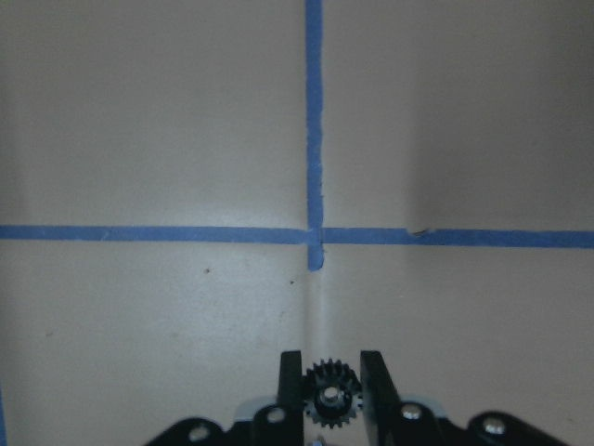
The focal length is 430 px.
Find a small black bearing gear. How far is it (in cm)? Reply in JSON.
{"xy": [330, 385], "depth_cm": 15.2}
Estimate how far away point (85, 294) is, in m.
0.297
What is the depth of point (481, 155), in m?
0.245
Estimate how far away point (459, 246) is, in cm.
25.4
